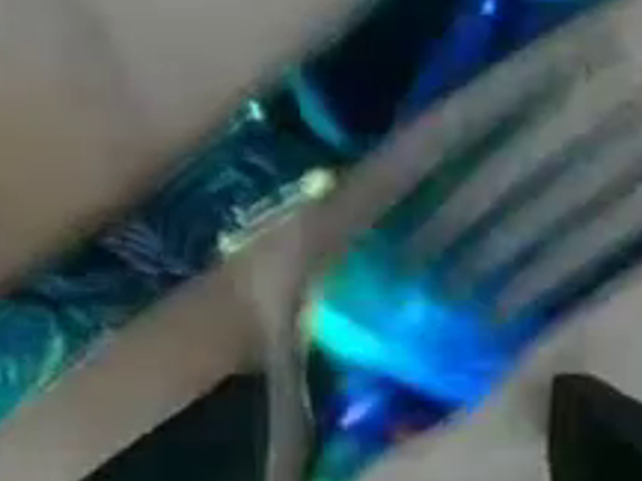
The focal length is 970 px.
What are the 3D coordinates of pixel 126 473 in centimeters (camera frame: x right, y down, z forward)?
(-1.6, 1.9, 7.8)

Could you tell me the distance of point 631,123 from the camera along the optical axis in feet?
0.314

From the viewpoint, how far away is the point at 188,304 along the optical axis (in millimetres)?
101

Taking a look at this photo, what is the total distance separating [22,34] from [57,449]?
0.046 metres

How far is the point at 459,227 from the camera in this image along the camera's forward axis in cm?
10.0

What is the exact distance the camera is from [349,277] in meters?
0.101

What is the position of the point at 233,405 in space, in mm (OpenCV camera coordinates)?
(-8, 16, 94)

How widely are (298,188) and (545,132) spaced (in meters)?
0.025

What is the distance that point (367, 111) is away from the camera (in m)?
0.095

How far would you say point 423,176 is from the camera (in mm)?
98

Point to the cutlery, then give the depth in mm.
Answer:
(441, 295), 102 mm

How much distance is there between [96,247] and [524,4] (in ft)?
0.158

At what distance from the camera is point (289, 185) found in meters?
0.097

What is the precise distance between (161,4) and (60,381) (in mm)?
41

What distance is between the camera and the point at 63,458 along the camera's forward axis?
10.8 centimetres
